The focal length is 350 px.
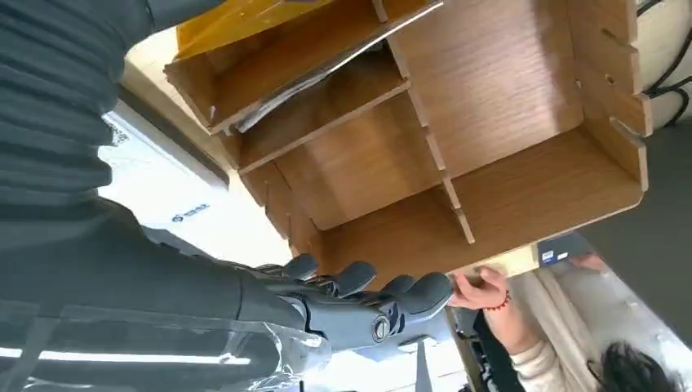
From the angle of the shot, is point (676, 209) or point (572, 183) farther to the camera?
point (676, 209)

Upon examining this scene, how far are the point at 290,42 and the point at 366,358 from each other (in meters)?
3.84

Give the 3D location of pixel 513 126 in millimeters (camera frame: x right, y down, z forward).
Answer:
(108, -47, 227)

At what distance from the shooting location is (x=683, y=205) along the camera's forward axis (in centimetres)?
27.9

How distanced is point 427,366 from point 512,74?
3.54m

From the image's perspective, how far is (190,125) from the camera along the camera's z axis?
0.26 m

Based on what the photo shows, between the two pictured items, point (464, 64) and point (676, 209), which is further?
point (676, 209)

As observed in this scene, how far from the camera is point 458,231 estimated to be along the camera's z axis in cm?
22.3

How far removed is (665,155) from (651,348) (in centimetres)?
49.6

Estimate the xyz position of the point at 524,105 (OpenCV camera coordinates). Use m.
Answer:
(0.111, -0.058, 0.219)

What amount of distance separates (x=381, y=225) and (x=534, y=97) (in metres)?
0.13

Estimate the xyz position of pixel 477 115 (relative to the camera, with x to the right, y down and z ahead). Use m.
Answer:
(0.083, -0.052, 0.221)

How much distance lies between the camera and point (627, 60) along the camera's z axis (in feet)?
0.54

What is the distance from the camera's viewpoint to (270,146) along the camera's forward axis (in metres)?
0.18

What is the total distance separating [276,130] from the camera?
7.44 inches

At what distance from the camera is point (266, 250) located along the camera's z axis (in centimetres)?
41.2

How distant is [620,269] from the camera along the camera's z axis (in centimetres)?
25.3

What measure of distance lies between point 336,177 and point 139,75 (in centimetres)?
14.5

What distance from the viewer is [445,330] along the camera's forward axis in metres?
3.37

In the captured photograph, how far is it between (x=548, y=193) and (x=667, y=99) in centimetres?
24.9
